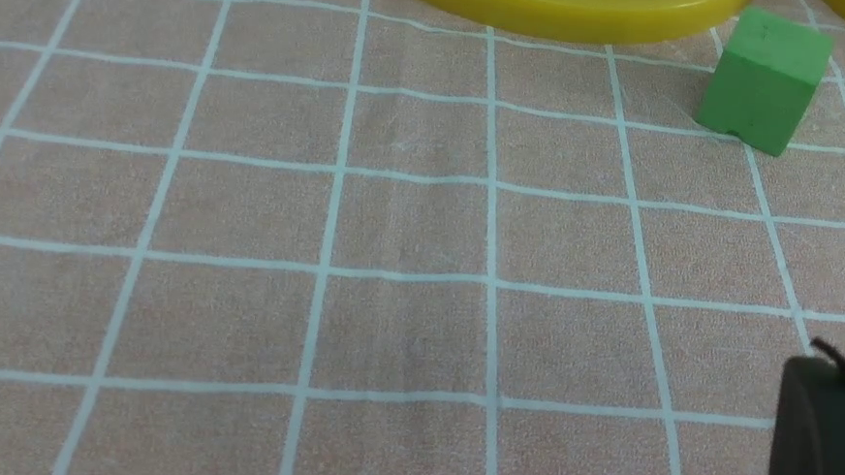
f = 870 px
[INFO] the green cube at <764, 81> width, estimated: 0.032 meters
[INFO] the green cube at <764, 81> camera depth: 0.279 meters
